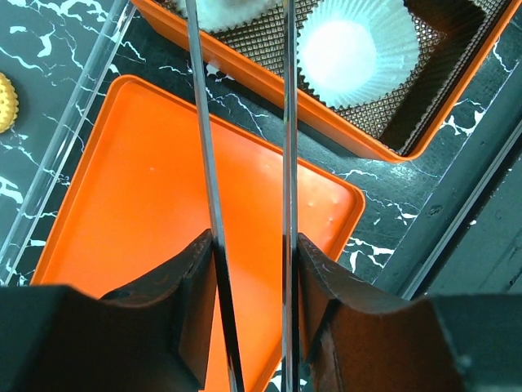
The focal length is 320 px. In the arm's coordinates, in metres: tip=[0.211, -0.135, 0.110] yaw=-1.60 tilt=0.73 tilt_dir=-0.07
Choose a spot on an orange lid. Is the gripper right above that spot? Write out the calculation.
Orange lid: at (122, 204)
Going straight down, the gripper lands at: (254, 207)
Error right in the image ≈ -0.100 m
Error up in the image ≈ 0.002 m
Image right, in the arm's axes = (cos(yaw), sin(yaw)) = (cos(-1.60), sin(-1.60)) = (-0.029, -1.000)
Image up, in the arm's axes = (-sin(yaw), cos(yaw)) = (1.000, -0.029)
Move = error right · image right + error up · image up = -0.100 · (-0.029, -1.000) + 0.002 · (1.000, -0.029) = (0.005, 0.100) m
Target = tip + move = (0.211, -0.135) + (0.005, 0.100) = (0.216, -0.035) m
Distance to move = √(0.005² + 0.100²) = 0.100 m
Lined up (within 0.02 m)? 0.100 ≥ 0.02, so no
